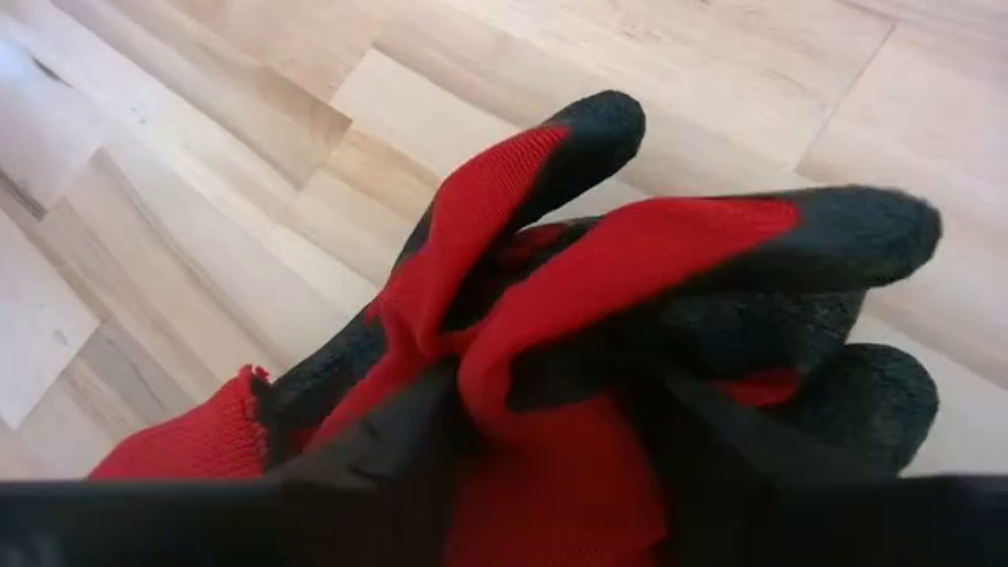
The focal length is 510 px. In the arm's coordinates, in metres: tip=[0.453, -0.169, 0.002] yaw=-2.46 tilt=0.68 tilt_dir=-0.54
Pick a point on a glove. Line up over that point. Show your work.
Glove: at (599, 315)
Going straight down, the gripper lands at: (548, 373)
Error right in the picture ≈ 0.014 m
Error up in the picture ≈ 0.004 m
Picture right, in the arm's axes = (cos(yaw), sin(yaw)) = (cos(-2.46), sin(-2.46)) = (-0.777, -0.630)
Picture up, in the arm's axes = (-sin(yaw), cos(yaw)) = (0.630, -0.777)
Move = error right · picture right + error up · picture up = 0.014 · (-0.777, -0.630) + 0.004 · (0.630, -0.777) = (-0.008, -0.012) m
Goal = tip + move = (0.453, -0.169) + (-0.008, -0.012) = (0.445, -0.181) m
Length of the move = √((-0.008)² + (-0.012)²) = 0.014 m
Lined up already (within 0.02 m)? 0.014 < 0.02, so yes
